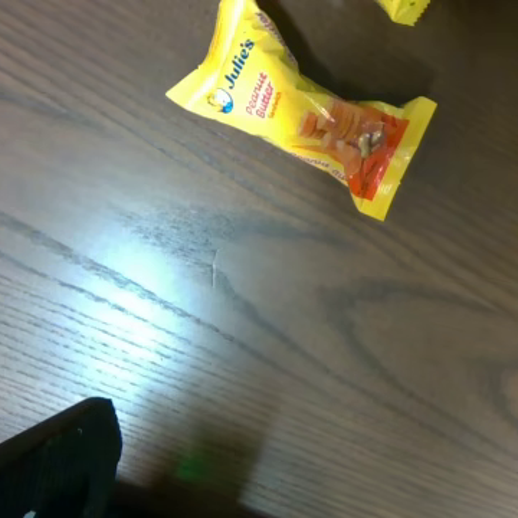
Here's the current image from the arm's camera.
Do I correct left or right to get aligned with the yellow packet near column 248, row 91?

left

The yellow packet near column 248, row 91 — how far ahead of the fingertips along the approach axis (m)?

0.156 m

